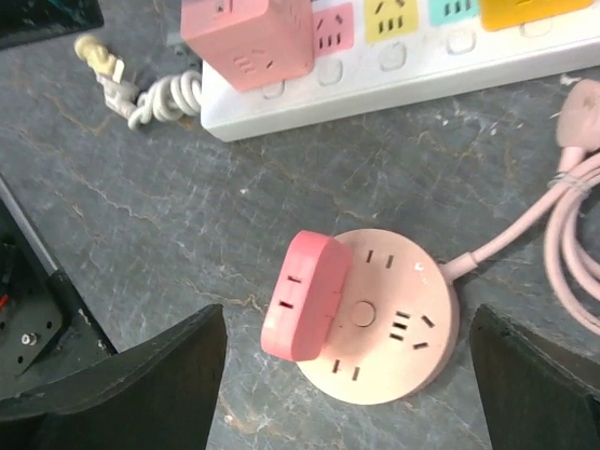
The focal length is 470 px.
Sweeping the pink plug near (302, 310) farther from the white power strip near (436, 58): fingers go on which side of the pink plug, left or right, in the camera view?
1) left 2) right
2
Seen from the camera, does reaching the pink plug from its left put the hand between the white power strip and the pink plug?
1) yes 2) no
2
